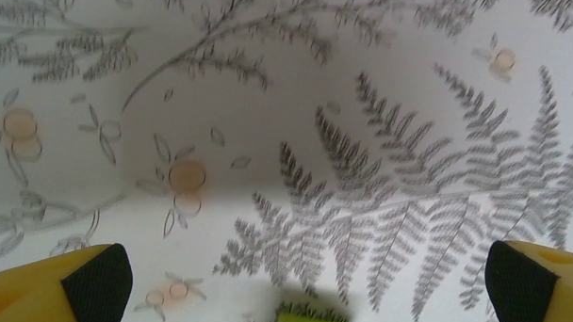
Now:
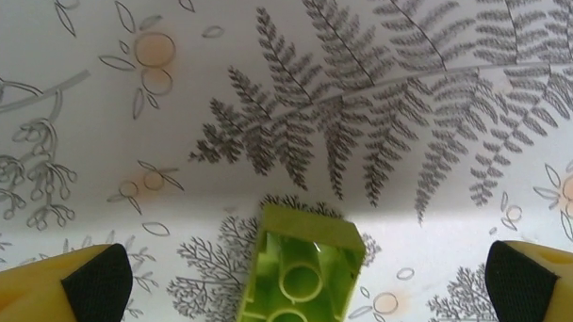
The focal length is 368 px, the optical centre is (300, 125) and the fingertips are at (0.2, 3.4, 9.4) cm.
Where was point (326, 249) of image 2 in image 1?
out of view
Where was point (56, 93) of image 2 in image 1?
[94, 213]
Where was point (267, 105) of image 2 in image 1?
[285, 225]
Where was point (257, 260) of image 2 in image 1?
out of view
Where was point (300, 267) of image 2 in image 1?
out of view
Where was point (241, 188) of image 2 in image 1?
[259, 297]
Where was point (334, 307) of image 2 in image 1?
out of view
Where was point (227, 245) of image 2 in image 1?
out of view
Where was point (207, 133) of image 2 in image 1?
[231, 248]
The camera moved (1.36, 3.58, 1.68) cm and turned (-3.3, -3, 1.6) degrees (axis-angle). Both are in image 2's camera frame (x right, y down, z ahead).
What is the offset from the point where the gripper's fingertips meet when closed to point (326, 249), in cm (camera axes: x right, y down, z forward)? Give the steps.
In image 1: out of view, so can't triangulate
Depth by eye ~ 12.2 cm
Right of the camera = (x - centre x) * depth / focal length = (326 - 300) * 12.2 / 368 = 0.9 cm
Down from the camera = (y - centre y) * depth / focal length = (249 - 125) * 12.2 / 368 = 4.1 cm
Offset = (right, down, depth) - fingertips = (0.9, 4.1, 12.2) - (0.2, 3.4, 9.4) = (0.7, 0.7, 2.8) cm
Between the fingers? no
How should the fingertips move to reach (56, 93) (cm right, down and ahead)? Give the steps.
In image 1: (94, 213)
Lens distortion: small
Corrected for the turn = (94, 213) rotated by (3.3, 3, -1.6) degrees = (123, 194)
Disparity in y = 194 - 93 = 101 px
Pixels from centre = 194 - 125 = 69 px
Depth = (focal length * move down - pixels from centre * move ahead) / disparity = (368 * 3.58 - 69 * 1.68) / 101 = (1317.44 - 115.92) / 101 = 1201.52 / 101 = 11.9 cm
Right of the camera = (x - centre x) * depth / focal length = (56 - 300) * 11.9 / 368 = -7.9 cm
Down from the camera = (y - centre y) * depth / focal length = (93 - 125) * 11.9 / 368 = -1.0 cm
Offset = (right, down, depth) - fingertips = (-7.9, -1.0, 11.9) - (0.2, 3.4, 9.4) = (-8.1, -4.4, 2.5) cm
Between the fingers? no
